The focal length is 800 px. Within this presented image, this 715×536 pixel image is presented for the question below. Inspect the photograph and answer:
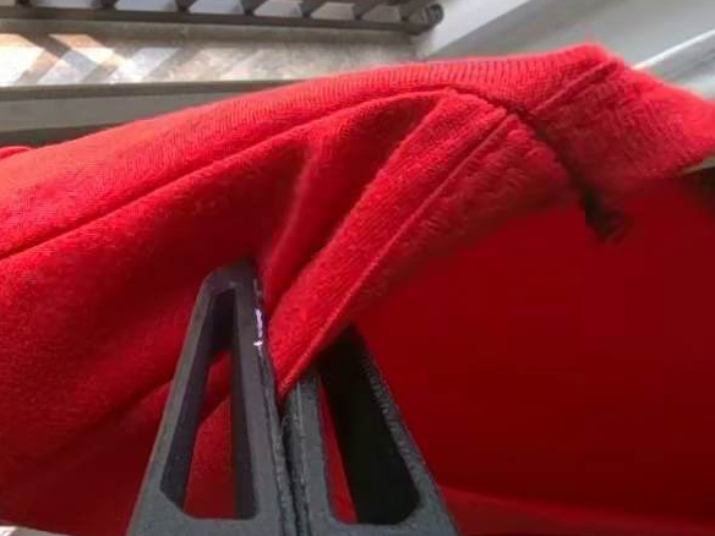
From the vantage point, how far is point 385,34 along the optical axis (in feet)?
5.34

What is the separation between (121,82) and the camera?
1.15 metres

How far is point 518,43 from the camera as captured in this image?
1543 millimetres

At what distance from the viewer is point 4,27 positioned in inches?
39.13

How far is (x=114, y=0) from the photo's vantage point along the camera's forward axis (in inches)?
42.44

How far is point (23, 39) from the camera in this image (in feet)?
3.38

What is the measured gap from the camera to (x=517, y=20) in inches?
60.31

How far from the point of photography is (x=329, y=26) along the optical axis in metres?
1.48

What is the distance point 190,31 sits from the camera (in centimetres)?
124.8
